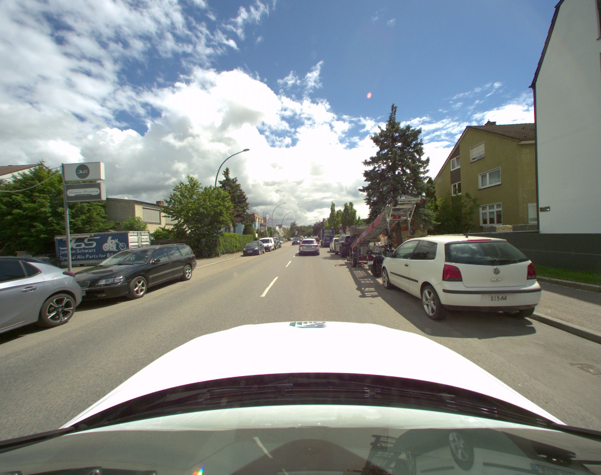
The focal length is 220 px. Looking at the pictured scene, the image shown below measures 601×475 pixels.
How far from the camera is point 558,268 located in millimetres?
6671

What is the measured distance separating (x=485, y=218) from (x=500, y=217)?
410 centimetres

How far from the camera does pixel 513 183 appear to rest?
16.9 m

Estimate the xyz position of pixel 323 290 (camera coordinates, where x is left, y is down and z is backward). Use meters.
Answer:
(-0.56, 1.55, -6.53)

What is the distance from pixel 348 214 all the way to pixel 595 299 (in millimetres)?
49379

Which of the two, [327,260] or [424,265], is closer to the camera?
[424,265]

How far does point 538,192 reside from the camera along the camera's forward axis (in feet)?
35.2

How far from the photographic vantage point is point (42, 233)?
18395 mm

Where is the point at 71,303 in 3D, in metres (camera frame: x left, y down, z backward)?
(4.82, 1.38, -4.64)

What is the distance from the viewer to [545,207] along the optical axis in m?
10.5

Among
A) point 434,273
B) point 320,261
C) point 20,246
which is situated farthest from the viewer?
point 20,246

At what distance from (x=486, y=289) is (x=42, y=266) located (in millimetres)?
8009

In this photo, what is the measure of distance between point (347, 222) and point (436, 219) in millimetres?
31227

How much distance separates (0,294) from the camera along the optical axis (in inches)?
142

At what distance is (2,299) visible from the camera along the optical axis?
3578mm

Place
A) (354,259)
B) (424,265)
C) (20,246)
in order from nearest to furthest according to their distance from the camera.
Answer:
(424,265) < (354,259) < (20,246)

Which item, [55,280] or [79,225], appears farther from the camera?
[79,225]

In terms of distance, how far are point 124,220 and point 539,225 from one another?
1284 inches

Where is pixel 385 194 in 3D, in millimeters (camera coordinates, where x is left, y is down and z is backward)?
(-7581, -3915, -21142)

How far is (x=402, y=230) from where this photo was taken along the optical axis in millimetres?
20930

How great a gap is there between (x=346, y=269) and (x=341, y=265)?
62.4 inches

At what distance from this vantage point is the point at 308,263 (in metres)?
13.0

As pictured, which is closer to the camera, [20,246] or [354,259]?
[354,259]
